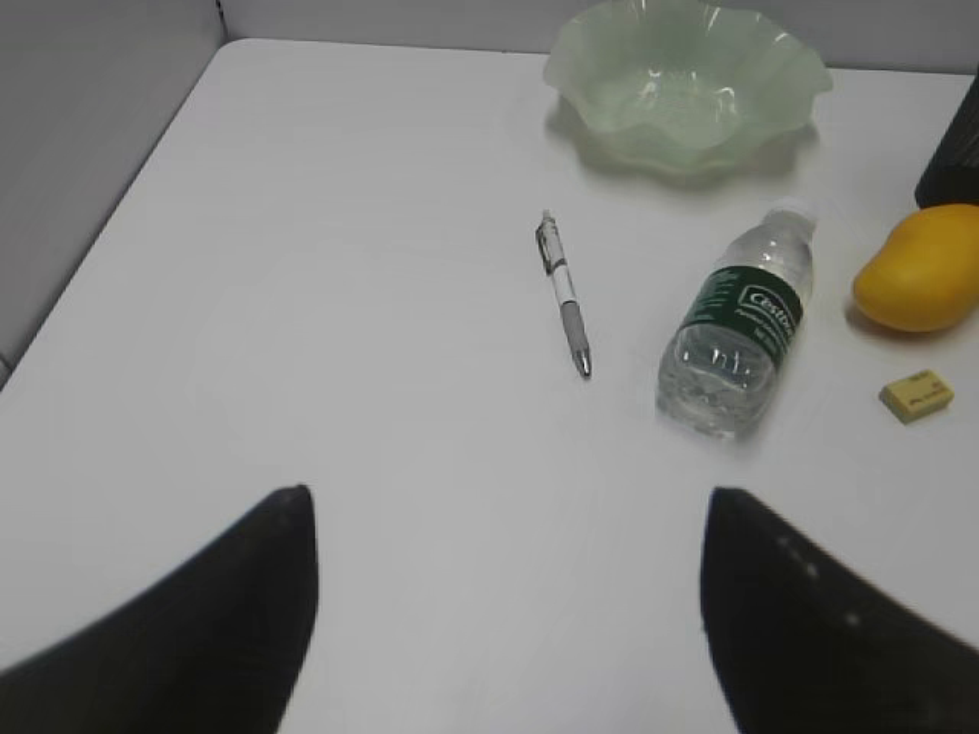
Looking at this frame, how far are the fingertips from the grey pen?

40.7 cm

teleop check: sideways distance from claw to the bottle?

right: 11.7 cm

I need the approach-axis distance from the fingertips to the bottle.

26.0 cm

